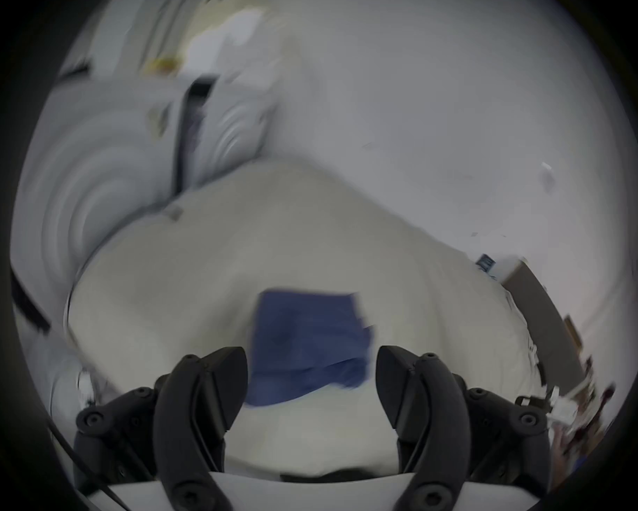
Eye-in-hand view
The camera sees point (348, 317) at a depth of 34.2cm.
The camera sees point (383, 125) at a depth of 94.7cm.
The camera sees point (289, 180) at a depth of 87.9cm.
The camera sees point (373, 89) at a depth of 83.3cm.
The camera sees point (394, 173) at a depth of 109.5cm.
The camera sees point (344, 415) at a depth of 26.2cm.
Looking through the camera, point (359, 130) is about 99.5cm away.
